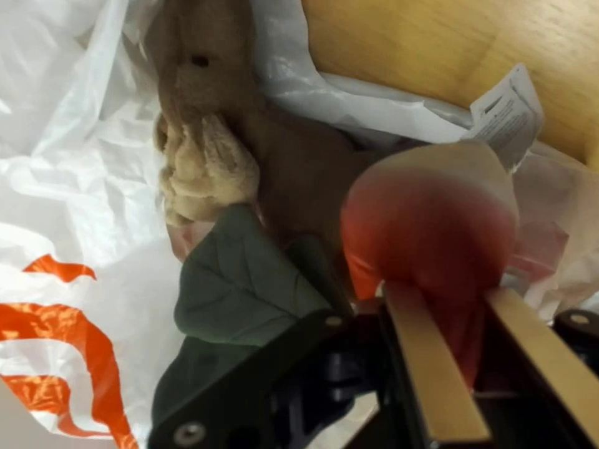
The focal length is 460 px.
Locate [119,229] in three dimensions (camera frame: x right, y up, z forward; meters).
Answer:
(-0.099, -0.003, 0.263)

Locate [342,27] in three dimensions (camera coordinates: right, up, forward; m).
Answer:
(0.022, 0.100, 0.230)

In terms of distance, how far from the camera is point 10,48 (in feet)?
0.648

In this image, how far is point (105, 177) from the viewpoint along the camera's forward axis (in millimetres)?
245

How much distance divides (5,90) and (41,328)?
0.150m

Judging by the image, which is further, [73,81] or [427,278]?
[73,81]

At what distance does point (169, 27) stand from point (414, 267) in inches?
6.16

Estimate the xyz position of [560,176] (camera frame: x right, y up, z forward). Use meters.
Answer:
(0.132, 0.024, 0.222)

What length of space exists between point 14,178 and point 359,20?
0.183 m

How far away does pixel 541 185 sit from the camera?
223 millimetres

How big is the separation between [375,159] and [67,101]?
147mm

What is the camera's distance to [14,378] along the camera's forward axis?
297mm

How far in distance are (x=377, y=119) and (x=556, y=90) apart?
9.5 centimetres

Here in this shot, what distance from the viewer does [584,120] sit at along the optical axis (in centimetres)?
23.9

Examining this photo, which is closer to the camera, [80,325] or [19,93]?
[19,93]

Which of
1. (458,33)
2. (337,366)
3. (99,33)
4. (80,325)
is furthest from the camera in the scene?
(80,325)

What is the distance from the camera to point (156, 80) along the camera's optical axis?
219 mm

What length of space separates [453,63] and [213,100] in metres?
0.123

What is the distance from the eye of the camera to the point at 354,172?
23.3 cm

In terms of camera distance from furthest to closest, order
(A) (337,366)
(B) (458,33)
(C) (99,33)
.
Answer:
1. (B) (458,33)
2. (C) (99,33)
3. (A) (337,366)

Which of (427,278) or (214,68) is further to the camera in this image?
(214,68)

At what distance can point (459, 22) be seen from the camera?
0.219 meters

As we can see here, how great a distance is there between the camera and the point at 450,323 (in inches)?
5.03
